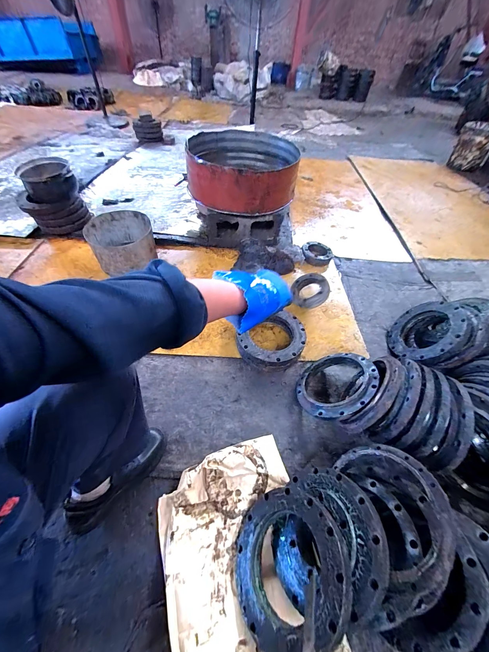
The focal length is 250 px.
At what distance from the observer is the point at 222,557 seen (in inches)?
22.55

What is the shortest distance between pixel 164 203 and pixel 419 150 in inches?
80.48

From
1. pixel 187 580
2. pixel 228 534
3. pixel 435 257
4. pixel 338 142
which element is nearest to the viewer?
pixel 187 580

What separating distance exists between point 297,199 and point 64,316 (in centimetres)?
152.0

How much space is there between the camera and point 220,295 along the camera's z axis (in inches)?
14.90

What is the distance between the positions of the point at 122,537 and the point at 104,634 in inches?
5.43

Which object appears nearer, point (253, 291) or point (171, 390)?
point (253, 291)

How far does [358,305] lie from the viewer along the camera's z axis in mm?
1019

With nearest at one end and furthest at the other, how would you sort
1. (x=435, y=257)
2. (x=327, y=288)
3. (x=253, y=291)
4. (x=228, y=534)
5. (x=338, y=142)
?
(x=253, y=291)
(x=228, y=534)
(x=327, y=288)
(x=435, y=257)
(x=338, y=142)

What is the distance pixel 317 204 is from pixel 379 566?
4.903ft

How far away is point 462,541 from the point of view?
0.488 metres

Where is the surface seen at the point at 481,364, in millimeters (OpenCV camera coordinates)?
(644, 102, 697)

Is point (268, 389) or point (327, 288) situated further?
point (327, 288)

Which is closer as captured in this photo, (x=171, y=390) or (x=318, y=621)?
(x=318, y=621)

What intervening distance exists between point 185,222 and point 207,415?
0.939m

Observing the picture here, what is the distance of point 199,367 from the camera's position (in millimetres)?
847

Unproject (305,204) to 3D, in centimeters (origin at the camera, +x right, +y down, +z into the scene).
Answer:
(34.9, -70.6, 143.0)

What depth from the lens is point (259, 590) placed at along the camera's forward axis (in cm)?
51.4

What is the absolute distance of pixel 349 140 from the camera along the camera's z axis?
198.4 cm

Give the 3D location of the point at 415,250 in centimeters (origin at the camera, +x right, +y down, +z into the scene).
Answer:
(82.5, -37.3, 121.4)

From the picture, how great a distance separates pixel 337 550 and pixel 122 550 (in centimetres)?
45.6

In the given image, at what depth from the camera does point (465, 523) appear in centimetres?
51.6

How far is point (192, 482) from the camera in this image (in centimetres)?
61.9
